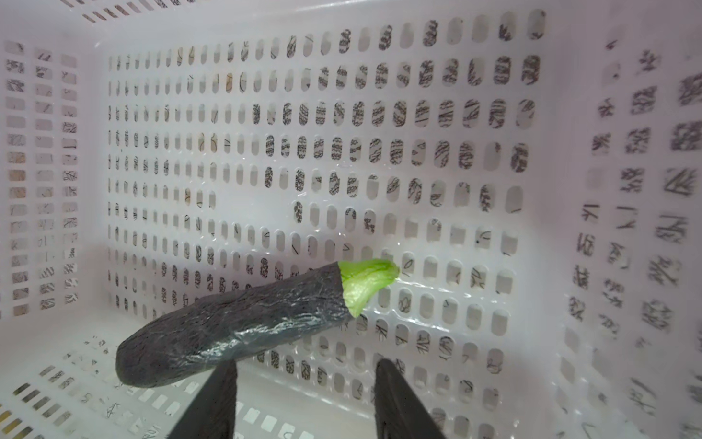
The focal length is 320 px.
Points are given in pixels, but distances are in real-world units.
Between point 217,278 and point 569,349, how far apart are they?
0.577ft

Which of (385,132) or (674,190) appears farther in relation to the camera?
(385,132)

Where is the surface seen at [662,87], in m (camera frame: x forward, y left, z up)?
(0.091, -0.077, 0.032)

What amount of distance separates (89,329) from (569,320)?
28.7 centimetres

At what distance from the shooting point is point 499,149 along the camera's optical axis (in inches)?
5.60

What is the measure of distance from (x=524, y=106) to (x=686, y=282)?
76 millimetres

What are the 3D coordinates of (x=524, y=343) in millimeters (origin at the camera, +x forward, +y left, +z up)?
(152, -72, -48)

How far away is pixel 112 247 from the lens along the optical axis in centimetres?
22.6

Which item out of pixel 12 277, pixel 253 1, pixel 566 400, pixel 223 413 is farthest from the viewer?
pixel 12 277

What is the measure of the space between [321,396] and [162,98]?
7.70 inches

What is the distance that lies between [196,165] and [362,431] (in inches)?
6.62

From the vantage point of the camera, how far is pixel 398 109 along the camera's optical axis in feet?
0.51

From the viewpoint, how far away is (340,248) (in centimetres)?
16.9

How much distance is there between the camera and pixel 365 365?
0.577 feet

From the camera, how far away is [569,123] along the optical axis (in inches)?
5.23

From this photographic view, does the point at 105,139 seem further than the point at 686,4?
Yes

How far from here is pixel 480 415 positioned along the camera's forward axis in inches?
6.38

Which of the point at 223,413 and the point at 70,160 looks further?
the point at 70,160

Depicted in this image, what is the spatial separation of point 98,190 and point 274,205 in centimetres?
15.2

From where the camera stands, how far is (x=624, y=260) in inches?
4.16

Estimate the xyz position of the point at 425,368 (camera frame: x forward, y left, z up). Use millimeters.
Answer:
(166, -34, -66)

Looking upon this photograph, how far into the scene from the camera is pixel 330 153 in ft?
0.53

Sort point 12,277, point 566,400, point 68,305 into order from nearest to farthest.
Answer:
point 566,400 < point 12,277 < point 68,305
